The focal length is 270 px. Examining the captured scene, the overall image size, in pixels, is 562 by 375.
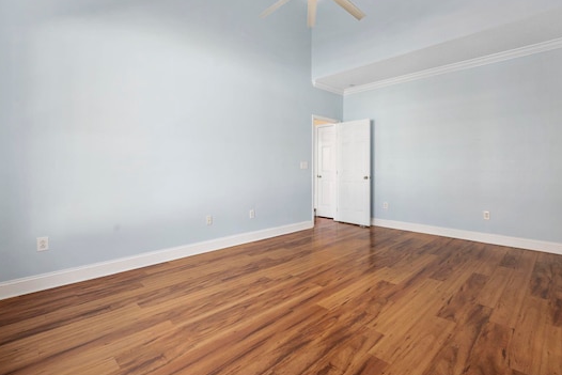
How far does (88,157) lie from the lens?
2.86m

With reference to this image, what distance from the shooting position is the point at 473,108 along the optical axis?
4.00 metres

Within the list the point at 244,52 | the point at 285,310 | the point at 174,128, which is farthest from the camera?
the point at 244,52

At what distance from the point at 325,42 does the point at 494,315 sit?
15.0 feet

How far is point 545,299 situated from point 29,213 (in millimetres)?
4654

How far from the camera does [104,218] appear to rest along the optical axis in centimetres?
298

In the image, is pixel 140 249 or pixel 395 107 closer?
pixel 140 249

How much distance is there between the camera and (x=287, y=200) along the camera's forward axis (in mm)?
4769

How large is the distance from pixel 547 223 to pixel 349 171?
9.90 ft

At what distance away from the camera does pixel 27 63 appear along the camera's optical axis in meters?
2.52

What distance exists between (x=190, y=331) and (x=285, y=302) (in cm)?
77

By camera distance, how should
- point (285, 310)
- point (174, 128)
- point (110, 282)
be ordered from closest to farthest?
1. point (285, 310)
2. point (110, 282)
3. point (174, 128)

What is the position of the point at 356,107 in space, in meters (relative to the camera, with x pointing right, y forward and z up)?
(1.58, 5.48, 1.67)

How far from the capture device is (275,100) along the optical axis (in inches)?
175

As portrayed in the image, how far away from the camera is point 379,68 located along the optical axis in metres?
4.31

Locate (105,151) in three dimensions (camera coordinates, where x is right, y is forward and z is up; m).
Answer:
(-1.85, 2.94, 0.39)

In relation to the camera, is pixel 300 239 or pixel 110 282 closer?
pixel 110 282

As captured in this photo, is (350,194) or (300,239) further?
(350,194)

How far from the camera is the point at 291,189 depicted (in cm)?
480

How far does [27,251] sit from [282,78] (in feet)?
12.8

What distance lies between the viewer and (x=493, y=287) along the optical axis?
2534mm

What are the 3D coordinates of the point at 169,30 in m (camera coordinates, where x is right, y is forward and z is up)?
(-1.36, 3.31, 1.94)

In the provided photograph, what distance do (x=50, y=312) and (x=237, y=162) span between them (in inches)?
99.0
